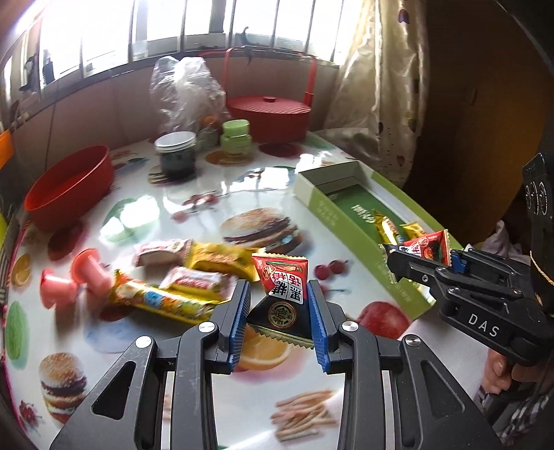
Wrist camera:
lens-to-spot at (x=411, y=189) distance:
0.860 m
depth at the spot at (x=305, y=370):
0.154 m
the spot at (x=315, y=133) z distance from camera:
0.722 m
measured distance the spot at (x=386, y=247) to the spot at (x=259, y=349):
0.137 m
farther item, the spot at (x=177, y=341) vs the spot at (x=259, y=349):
the spot at (x=259, y=349)
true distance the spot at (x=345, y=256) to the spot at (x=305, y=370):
0.139 m
